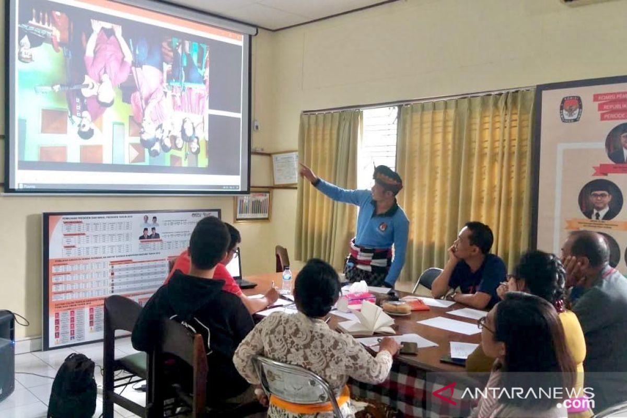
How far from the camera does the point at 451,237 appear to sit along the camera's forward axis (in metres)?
3.65

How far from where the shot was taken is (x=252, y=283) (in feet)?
10.2

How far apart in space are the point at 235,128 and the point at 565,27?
2793 mm

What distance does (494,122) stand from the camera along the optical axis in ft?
11.4

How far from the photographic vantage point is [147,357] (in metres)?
2.04

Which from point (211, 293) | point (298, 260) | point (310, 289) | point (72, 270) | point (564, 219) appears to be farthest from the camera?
point (298, 260)

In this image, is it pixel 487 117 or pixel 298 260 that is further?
pixel 298 260

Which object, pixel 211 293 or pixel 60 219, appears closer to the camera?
pixel 211 293

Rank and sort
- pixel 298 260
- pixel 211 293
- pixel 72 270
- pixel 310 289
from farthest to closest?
pixel 298 260 → pixel 72 270 → pixel 211 293 → pixel 310 289

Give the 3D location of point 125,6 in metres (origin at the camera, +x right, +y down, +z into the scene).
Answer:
(-1.45, -1.56, 3.89)

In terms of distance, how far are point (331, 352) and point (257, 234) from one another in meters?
3.61

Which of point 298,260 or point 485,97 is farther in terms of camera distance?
point 298,260

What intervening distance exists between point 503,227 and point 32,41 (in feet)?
11.3

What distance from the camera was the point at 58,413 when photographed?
2.58m

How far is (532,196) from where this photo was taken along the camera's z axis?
3268 mm

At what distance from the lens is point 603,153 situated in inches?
119

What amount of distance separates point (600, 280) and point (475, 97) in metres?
1.92

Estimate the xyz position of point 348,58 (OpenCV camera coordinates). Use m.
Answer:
(0.30, -1.32, 4.44)

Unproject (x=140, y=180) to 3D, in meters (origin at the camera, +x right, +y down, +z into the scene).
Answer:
(-1.40, -0.23, 4.10)

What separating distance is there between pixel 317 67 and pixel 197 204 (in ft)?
5.50

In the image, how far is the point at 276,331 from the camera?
1.60m

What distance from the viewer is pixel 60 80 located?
3.61 meters

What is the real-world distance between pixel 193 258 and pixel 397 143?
7.76 feet
